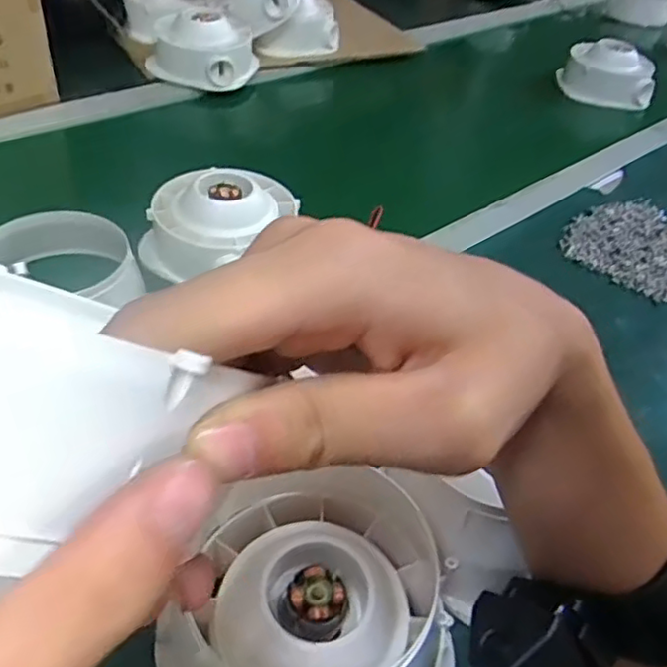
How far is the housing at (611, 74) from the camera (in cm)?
99.3
